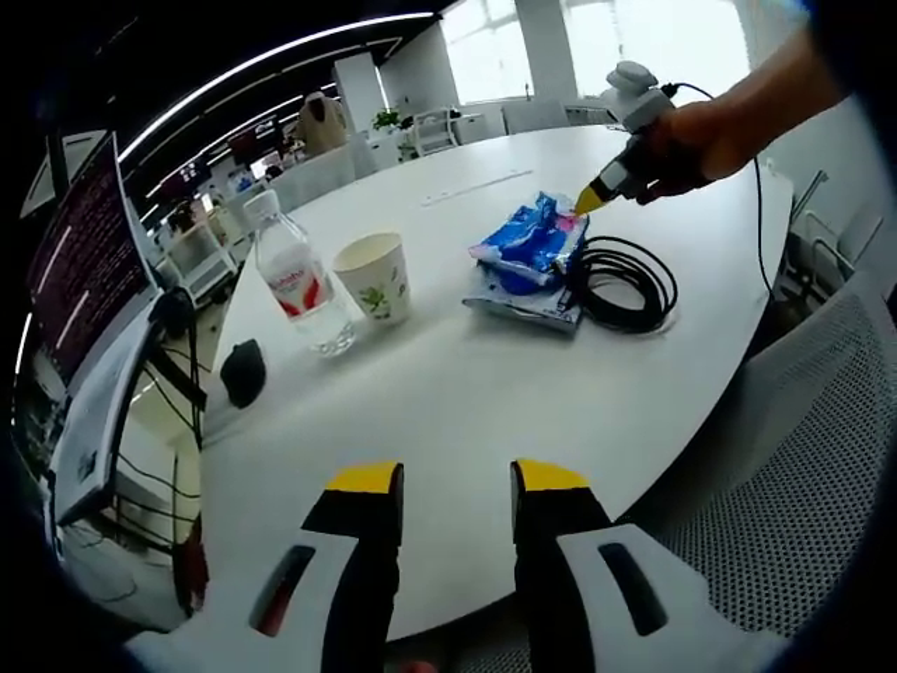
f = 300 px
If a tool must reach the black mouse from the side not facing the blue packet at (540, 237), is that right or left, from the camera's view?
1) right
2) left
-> 2) left
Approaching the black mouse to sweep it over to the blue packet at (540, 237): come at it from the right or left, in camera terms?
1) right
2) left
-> 2) left
